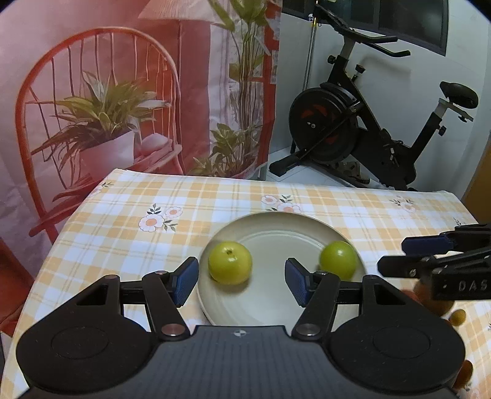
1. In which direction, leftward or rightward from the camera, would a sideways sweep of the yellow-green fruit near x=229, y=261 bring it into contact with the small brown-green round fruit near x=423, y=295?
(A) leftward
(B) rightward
(B)
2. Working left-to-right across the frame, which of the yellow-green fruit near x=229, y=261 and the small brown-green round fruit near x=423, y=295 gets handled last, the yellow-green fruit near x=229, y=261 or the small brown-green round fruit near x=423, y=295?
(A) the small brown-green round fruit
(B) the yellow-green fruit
(A)
